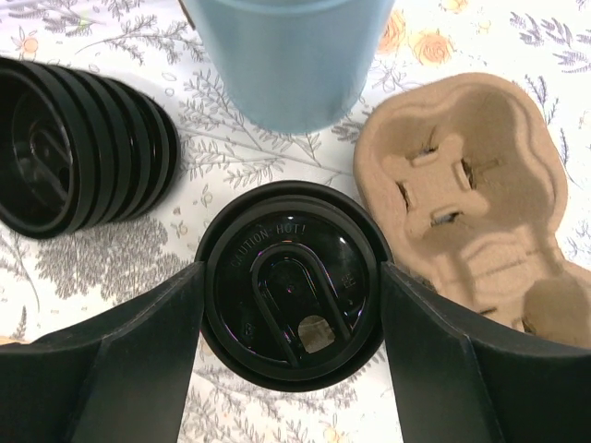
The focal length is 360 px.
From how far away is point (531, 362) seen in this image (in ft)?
0.173

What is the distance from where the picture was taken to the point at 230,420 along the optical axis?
0.814 ft

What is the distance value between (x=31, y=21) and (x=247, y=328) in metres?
0.285

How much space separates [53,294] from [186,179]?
0.412 ft

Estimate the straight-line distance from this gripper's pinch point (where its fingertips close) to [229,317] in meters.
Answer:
0.032

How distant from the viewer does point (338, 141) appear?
0.257 meters

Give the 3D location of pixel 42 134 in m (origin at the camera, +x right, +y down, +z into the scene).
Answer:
(-0.133, -0.048, 0.187)

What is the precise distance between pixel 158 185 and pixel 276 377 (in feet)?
0.447

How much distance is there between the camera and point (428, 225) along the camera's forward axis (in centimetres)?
23.3

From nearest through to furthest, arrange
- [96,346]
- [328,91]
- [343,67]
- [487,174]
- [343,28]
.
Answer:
[96,346] < [343,28] < [343,67] < [328,91] < [487,174]

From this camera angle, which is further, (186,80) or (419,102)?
(186,80)

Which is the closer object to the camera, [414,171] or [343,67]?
[343,67]

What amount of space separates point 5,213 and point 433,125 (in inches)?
9.58

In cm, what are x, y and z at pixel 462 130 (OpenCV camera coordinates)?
(10.4, -5.9, 22.6)

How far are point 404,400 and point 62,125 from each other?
0.580 ft

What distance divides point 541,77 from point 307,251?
0.236m

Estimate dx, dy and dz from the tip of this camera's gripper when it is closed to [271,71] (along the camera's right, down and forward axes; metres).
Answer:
(-0.011, -0.094, 0.026)

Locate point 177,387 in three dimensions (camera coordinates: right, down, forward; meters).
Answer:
(-0.037, 0.050, 0.112)

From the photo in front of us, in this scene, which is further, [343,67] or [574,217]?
[574,217]

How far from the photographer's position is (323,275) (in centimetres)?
14.4

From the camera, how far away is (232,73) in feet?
0.648

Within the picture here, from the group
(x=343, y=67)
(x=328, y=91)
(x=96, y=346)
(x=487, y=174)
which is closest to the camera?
(x=96, y=346)

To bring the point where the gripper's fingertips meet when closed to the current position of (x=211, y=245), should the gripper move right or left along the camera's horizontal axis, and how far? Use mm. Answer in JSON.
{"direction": "left", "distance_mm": 33}

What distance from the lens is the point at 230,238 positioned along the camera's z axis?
14.4 centimetres

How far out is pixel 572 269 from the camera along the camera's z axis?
7.50 inches

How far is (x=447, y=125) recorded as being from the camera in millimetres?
220

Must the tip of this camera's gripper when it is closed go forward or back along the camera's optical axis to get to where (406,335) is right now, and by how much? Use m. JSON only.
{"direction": "back", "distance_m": 0.038}
